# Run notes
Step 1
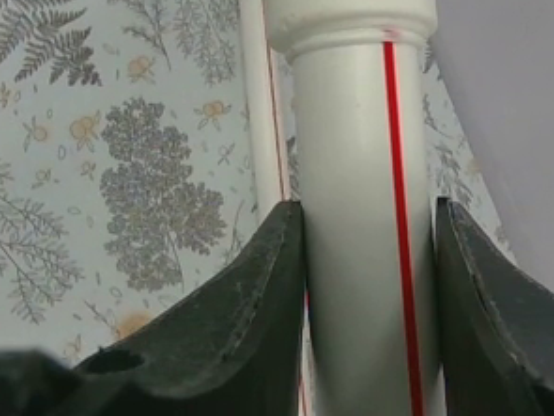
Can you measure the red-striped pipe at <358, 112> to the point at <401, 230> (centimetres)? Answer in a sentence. The real-world distance between the red-striped pipe at <358, 112> and the point at <401, 230> is approximately 2.2 centimeters.
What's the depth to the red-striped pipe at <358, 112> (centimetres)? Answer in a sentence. The image puts the red-striped pipe at <358, 112> at a depth of 12.9 centimeters.
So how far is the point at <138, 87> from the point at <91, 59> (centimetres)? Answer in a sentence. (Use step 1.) The distance from the point at <138, 87> to the point at <91, 59> is 3.6 centimeters.
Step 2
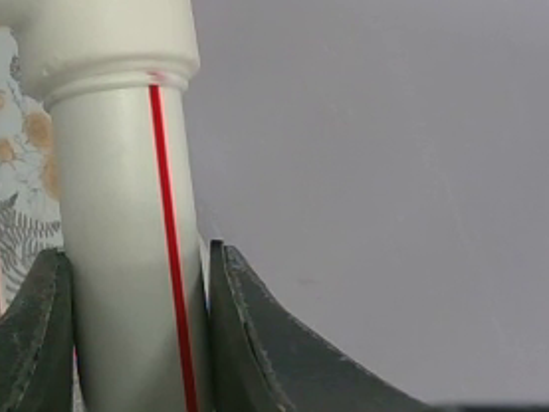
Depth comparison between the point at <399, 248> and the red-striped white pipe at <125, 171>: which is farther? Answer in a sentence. Of the two, the point at <399, 248> and the red-striped white pipe at <125, 171>, the farther is the point at <399, 248>.
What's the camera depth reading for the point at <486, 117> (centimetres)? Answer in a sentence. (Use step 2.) The range from the camera to the point at <486, 117> is 56.1 centimeters.
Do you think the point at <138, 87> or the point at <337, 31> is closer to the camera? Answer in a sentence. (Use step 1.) Of the two, the point at <138, 87> and the point at <337, 31>, the one nearest the camera is the point at <337, 31>.
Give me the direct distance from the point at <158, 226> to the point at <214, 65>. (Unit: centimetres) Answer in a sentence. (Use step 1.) The point at <158, 226> and the point at <214, 65> are 12.7 centimeters apart.
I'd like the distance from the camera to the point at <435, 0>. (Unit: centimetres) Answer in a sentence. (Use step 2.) The camera sees the point at <435, 0> at a depth of 54.0 centimeters.
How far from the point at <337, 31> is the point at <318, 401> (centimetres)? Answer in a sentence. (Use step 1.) Measured point to point, the point at <318, 401> and the point at <337, 31> are 6.7 centimeters apart.
